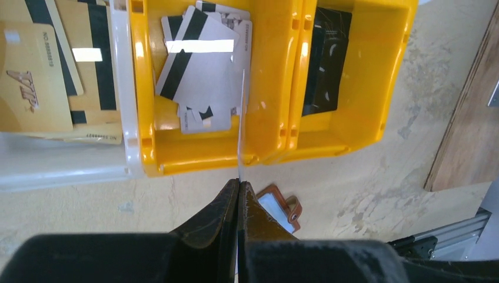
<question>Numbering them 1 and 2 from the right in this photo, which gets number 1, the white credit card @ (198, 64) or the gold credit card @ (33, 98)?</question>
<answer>the white credit card</answer>
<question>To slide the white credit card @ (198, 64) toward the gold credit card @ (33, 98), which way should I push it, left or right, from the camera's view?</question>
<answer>left</answer>
